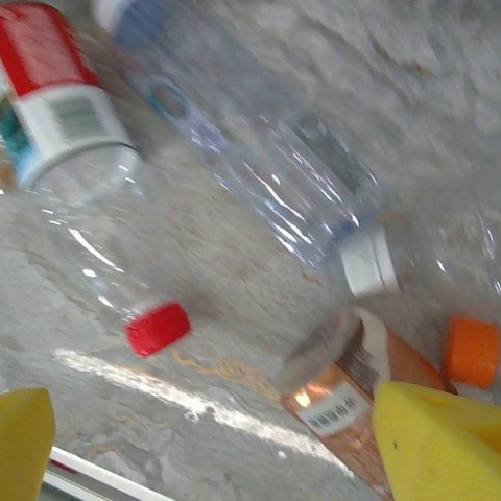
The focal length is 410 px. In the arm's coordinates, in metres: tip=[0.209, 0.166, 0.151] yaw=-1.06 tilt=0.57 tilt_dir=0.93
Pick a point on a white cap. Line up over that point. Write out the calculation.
White cap: at (368, 262)
Where the gripper would land: (274, 332)
Error right in the picture: about 0.048 m
Error up in the picture: about 0.036 m
Picture right, in the arm's axes = (cos(yaw), sin(yaw)) = (cos(-1.06), sin(-1.06)) = (0.489, -0.872)
Picture up, in the arm's axes = (-sin(yaw), cos(yaw)) = (0.872, 0.489)
Move = error right * picture right + error up * picture up = 0.048 * (0.489, -0.872) + 0.036 * (0.872, 0.489) = (0.055, -0.024) m
Target = tip + move = (0.209, 0.166) + (0.055, -0.024) = (0.264, 0.142) m
Distance to move = sqrt(0.055^2 + (-0.024)^2) = 0.060 m
Lined up to begin with (within 0.02 m)? 0.060 >= 0.02, so no
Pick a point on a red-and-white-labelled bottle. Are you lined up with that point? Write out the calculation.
Red-and-white-labelled bottle: at (52, 99)
Where the gripper would land: (274, 332)
Error right in the picture: about -0.096 m
Error up in the picture: about 0.118 m
Picture right, in the arm's axes = (cos(yaw), sin(yaw)) = (cos(-1.06), sin(-1.06)) = (0.489, -0.872)
Picture up, in the arm's axes = (-sin(yaw), cos(yaw)) = (0.872, 0.489)
Move = error right * picture right + error up * picture up = -0.096 * (0.489, -0.872) + 0.118 * (0.872, 0.489) = (0.056, 0.141) m
Target = tip + move = (0.209, 0.166) + (0.056, 0.141) = (0.265, 0.307) m
Distance to move = sqrt(0.056^2 + 0.141^2) = 0.152 m
Lined up (within 0.02 m)? 0.152 >= 0.02, so no
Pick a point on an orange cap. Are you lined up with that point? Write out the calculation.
Orange cap: at (472, 354)
Where the gripper would land: (274, 332)
Error right in the picture: about 0.088 m
Error up in the picture: about -0.005 m
Picture right, in the arm's axes = (cos(yaw), sin(yaw)) = (cos(-1.06), sin(-1.06)) = (0.489, -0.872)
Picture up, in the arm's axes = (-sin(yaw), cos(yaw)) = (0.872, 0.489)
Move = error right * picture right + error up * picture up = 0.088 * (0.489, -0.872) + (-0.005) * (0.872, 0.489) = (0.039, -0.079) m
Target = tip + move = (0.209, 0.166) + (0.039, -0.079) = (0.248, 0.087) m
Distance to move = sqrt(0.039^2 + (-0.079)^2) = 0.088 m
Lined up (within 0.02 m)? 0.088 >= 0.02, so no
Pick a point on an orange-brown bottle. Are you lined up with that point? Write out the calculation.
Orange-brown bottle: at (343, 392)
Where the gripper would land: (274, 332)
Error right in the picture: about 0.033 m
Error up in the picture: about -0.015 m
Picture right, in the arm's axes = (cos(yaw), sin(yaw)) = (cos(-1.06), sin(-1.06)) = (0.489, -0.872)
Picture up, in the arm's axes = (-sin(yaw), cos(yaw)) = (0.872, 0.489)
Move = error right * picture right + error up * picture up = 0.033 * (0.489, -0.872) + (-0.015) * (0.872, 0.489) = (0.003, -0.036) m
Target = tip + move = (0.209, 0.166) + (0.003, -0.036) = (0.212, 0.130) m
Distance to move = sqrt(0.003^2 + (-0.036)^2) = 0.036 m
Lined up (within 0.02 m)? 0.036 >= 0.02, so no
